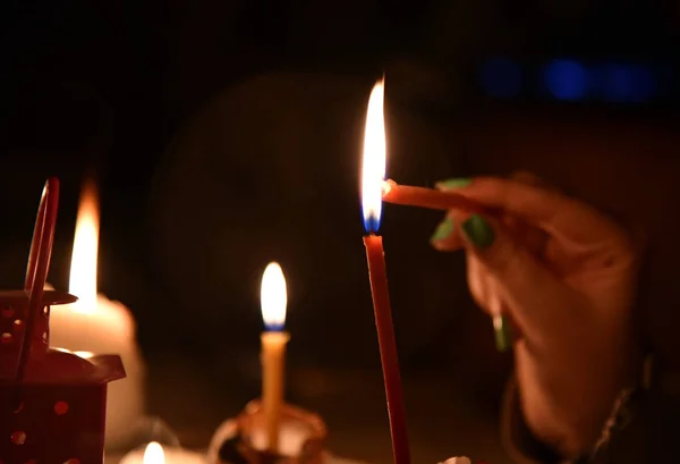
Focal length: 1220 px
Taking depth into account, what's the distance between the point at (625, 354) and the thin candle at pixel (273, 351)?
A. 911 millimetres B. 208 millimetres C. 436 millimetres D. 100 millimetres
B. 208 millimetres
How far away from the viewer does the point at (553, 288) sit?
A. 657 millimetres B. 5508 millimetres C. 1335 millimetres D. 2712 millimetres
A. 657 millimetres
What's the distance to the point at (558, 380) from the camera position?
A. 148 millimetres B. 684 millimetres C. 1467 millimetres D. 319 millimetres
B. 684 millimetres
